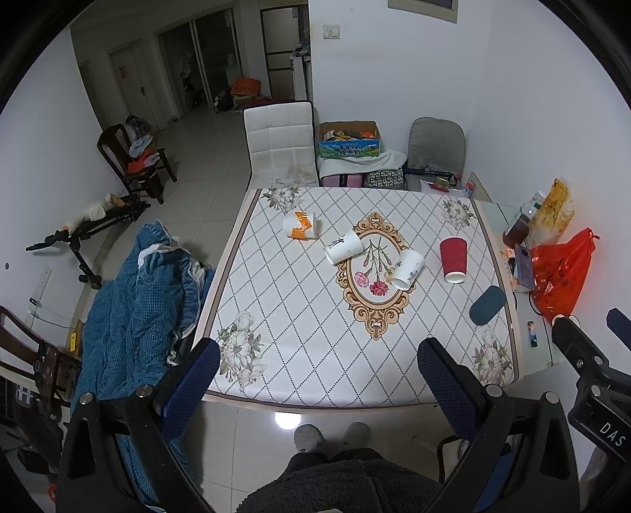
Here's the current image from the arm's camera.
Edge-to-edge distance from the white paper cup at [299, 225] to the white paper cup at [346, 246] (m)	0.07 m
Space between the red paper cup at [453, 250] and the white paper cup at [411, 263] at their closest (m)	0.08 m
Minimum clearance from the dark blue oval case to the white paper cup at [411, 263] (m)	0.18 m
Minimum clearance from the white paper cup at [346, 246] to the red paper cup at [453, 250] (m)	0.23 m
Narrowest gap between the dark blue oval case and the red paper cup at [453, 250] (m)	0.07 m
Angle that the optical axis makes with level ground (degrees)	54°
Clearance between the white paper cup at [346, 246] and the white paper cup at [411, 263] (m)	0.10 m
